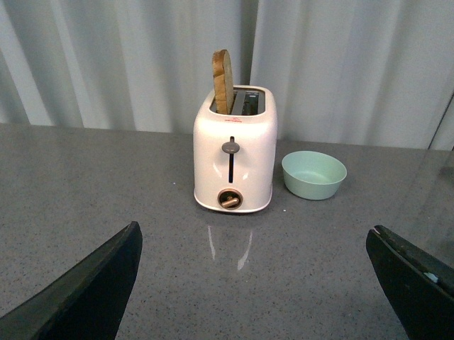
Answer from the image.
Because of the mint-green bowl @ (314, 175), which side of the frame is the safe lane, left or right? Left
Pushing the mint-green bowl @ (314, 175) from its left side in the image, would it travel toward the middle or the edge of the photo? The edge
